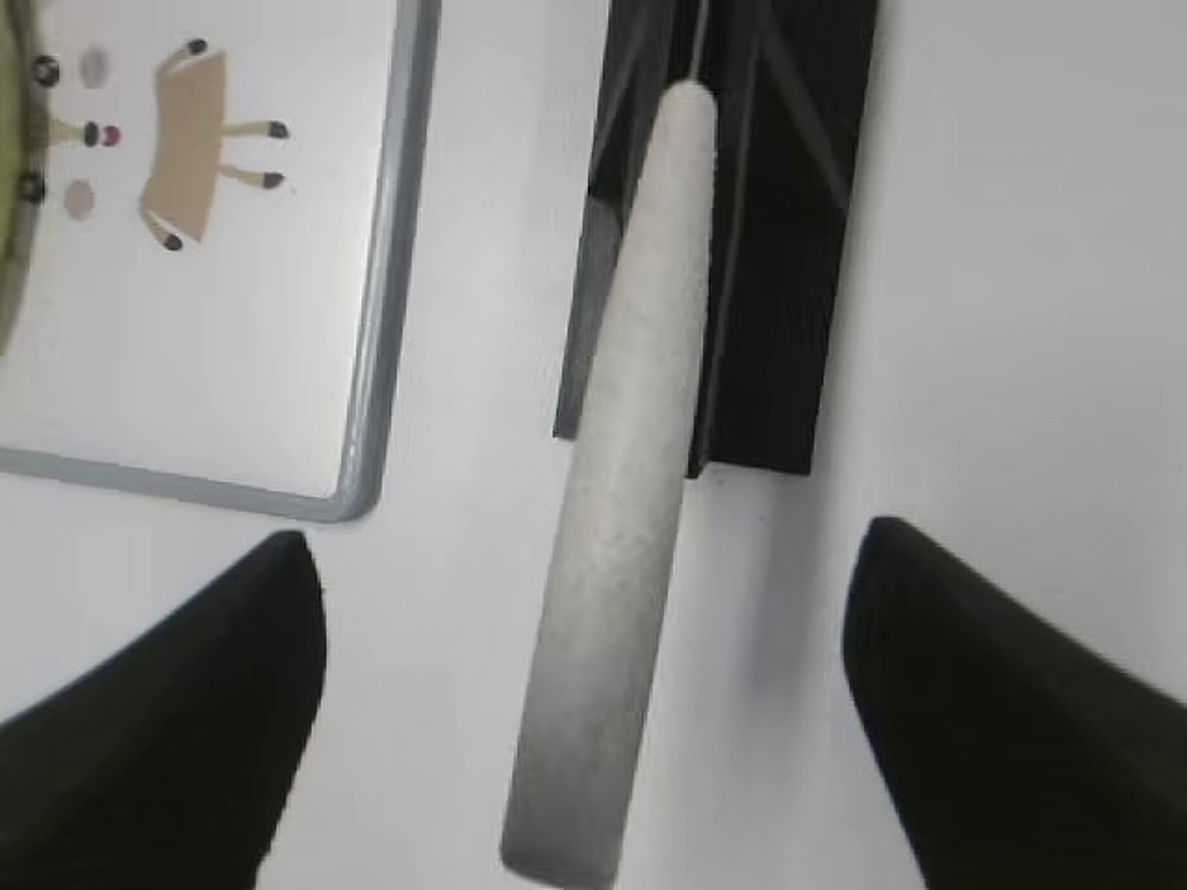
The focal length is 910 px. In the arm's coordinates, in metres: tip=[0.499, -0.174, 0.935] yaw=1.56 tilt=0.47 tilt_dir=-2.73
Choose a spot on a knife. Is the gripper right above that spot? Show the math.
Knife: at (622, 501)
Spot straight below the gripper: (603, 585)
Offset right in the image ≈ 0.003 m
Offset up in the image ≈ 0.012 m
Image right, in the arm's axes = (cos(yaw), sin(yaw)) = (cos(1.56), sin(1.56)) = (0.011, 1.000)
Image up, in the arm's axes = (-sin(yaw), cos(yaw)) = (-1.000, 0.011)
Move = offset right × image right + offset up × image up = 0.003 × (0.011, 1.000) + 0.012 × (-1.000, 0.011) = (-0.012, 0.003) m
New position = tip + move = (0.499, -0.174) + (-0.012, 0.003) = (0.487, -0.171) m
Distance to move = √((-0.012)² + 0.003²) = 0.012 m
Lined up (within 0.02 m)? 0.012 < 0.02, so yes
